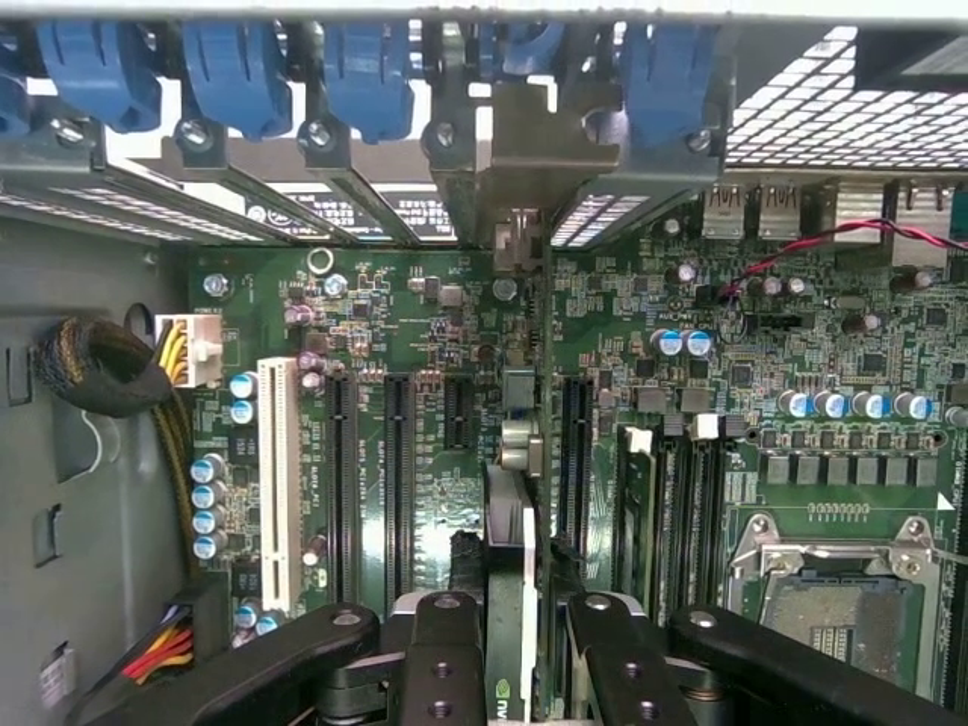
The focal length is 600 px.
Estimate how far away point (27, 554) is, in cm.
14.7
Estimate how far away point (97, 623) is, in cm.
17.4
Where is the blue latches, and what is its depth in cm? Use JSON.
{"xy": [242, 74], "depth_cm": 8.1}
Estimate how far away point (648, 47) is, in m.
0.080
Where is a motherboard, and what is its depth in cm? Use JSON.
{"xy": [407, 301], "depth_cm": 20.7}
